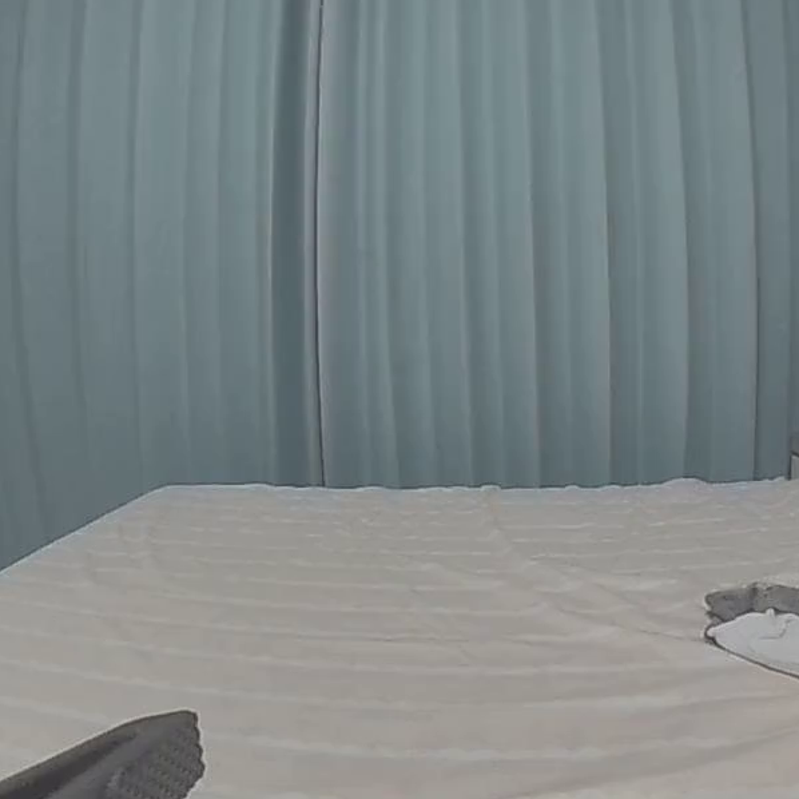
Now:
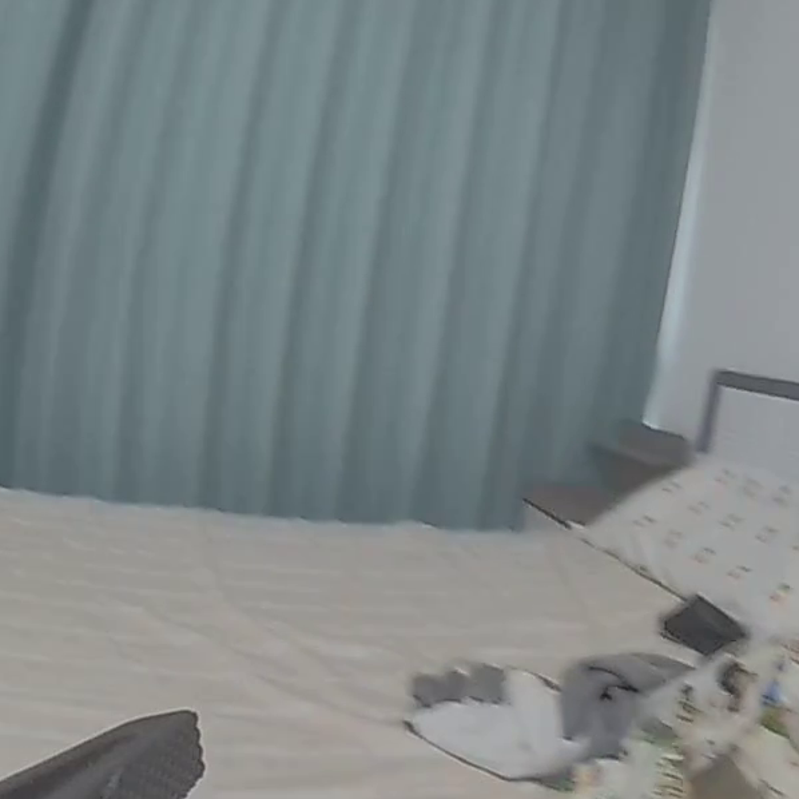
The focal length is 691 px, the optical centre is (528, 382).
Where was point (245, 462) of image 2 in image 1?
[516, 444]
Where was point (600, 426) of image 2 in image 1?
out of view
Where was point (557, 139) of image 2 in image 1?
[764, 84]
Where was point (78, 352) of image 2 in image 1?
[348, 361]
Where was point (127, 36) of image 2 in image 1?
[340, 72]
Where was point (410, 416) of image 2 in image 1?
[669, 378]
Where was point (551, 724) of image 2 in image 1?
out of view
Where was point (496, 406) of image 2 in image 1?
[752, 359]
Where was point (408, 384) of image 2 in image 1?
[662, 347]
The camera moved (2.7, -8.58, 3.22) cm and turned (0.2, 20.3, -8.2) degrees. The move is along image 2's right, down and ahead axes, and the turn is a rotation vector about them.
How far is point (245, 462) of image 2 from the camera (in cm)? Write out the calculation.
In image 1: (516, 444)
Lens distortion: too large to triangulate
Estimated depth: about 162.2 cm
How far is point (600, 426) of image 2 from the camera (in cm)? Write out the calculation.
In image 1: out of view, so can't triangulate
Estimated depth: about 207.8 cm
